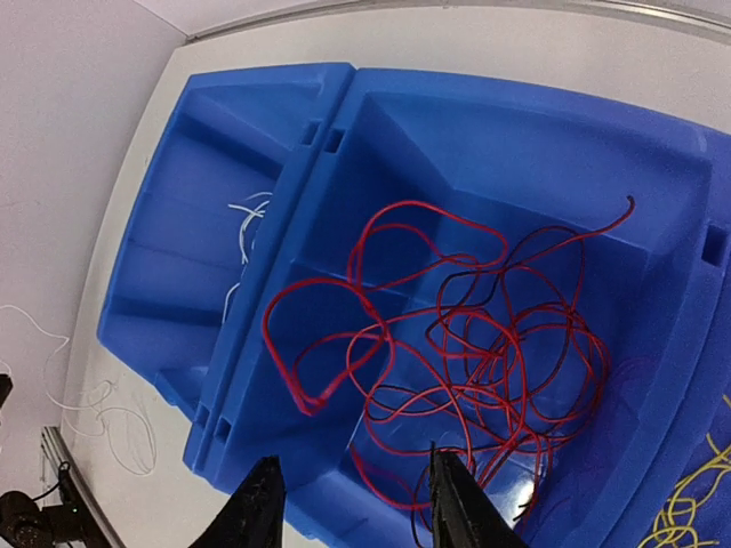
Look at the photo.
Give the 3D distance separating the spot at (283, 332) and the spot at (278, 466).
Answer: About 7.8 cm
please estimate depth for the spot at (278, 466)
Answer: About 9.0 cm
Tell me the distance from the camera to the spot at (383, 182).
Answer: About 18.1 cm
Say which is more distant from the camera: the spot at (418, 192) or the spot at (126, 305).
Answer: The spot at (126, 305)
What distance is the spot at (498, 137) from the camera at?
Answer: About 14.2 cm
Report the point-to-point distance between the spot at (126, 305) and the spot at (383, 182).
Answer: About 20.2 cm
